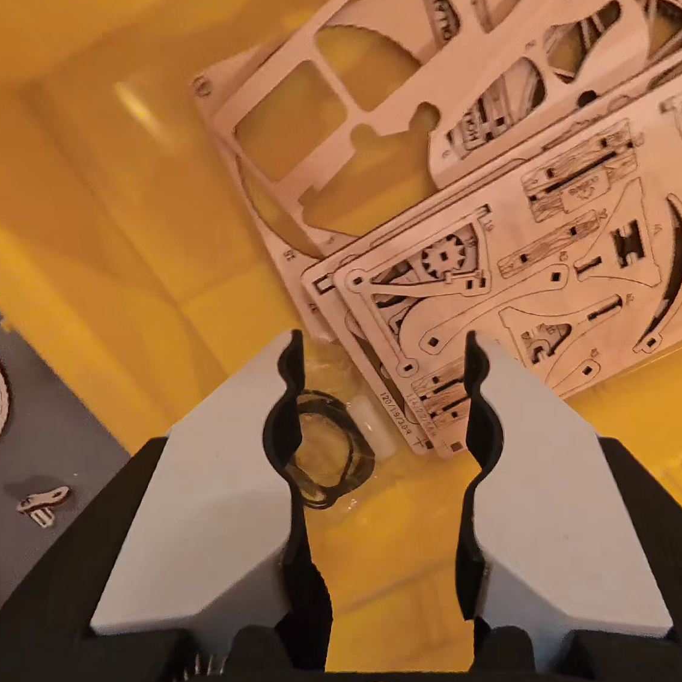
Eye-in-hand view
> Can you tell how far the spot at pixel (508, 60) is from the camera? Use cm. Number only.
14.5
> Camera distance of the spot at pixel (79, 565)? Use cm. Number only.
7.1
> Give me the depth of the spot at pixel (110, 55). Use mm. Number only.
156
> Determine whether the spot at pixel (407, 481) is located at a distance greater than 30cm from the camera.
Nope.
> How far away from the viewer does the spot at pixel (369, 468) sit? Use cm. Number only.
19.9
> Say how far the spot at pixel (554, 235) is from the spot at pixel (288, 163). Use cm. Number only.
9.0
